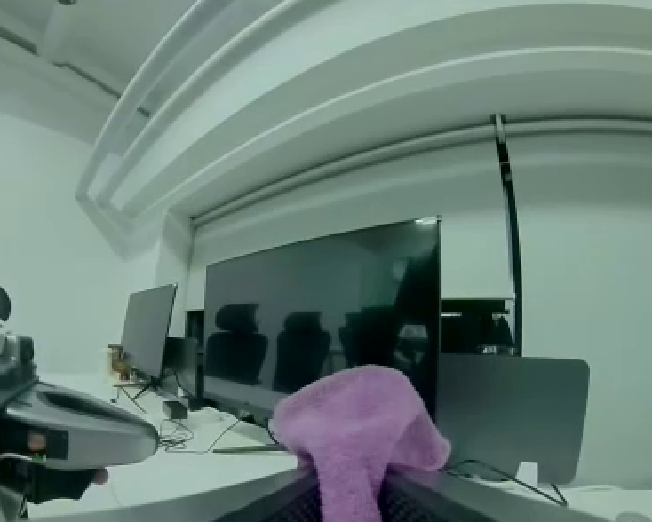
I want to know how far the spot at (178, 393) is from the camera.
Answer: 917 mm
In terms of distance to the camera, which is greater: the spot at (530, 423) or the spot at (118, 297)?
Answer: The spot at (118, 297)
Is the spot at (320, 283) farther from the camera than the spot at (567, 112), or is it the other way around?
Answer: The spot at (567, 112)
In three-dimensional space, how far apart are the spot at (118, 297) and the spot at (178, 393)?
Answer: 1421 mm
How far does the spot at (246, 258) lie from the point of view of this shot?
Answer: 629 mm
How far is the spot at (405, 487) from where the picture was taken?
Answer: 65 mm
